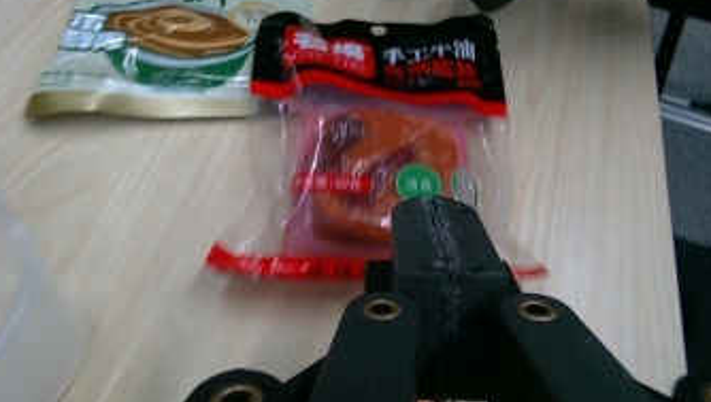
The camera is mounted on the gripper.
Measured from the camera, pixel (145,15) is 22 cm away.
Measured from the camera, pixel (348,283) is 17 cm away.
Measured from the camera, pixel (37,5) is 24 cm away.
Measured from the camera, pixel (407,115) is 19 cm away.
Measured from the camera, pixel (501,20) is 26 cm away.
